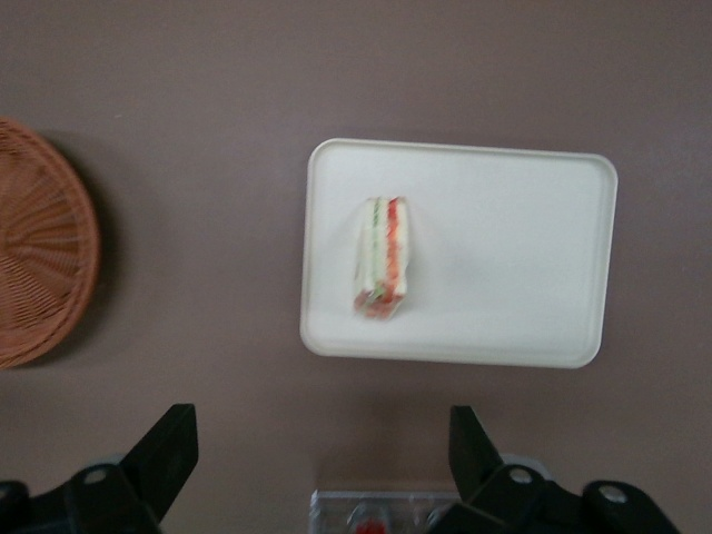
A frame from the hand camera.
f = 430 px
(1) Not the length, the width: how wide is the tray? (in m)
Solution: It's about 0.268 m across.
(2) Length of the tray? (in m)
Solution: My estimate is 0.382 m.
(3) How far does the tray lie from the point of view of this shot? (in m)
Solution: Roughly 0.537 m from the viewpoint.
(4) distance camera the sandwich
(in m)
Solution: Depth: 0.460 m.
